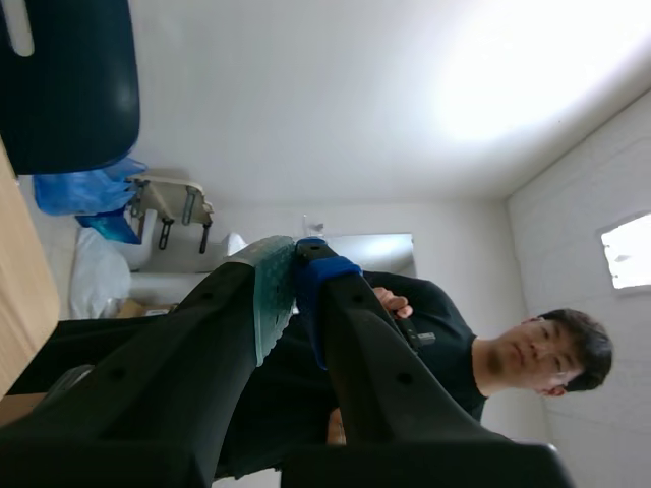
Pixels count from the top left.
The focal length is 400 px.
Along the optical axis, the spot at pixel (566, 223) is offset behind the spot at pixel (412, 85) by 0.6 m.
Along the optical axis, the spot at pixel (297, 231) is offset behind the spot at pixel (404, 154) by 0.6 m.
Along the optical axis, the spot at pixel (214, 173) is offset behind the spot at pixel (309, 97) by 0.6 m.
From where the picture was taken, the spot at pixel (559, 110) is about 1.7 m away.
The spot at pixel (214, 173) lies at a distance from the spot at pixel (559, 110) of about 1.7 m.
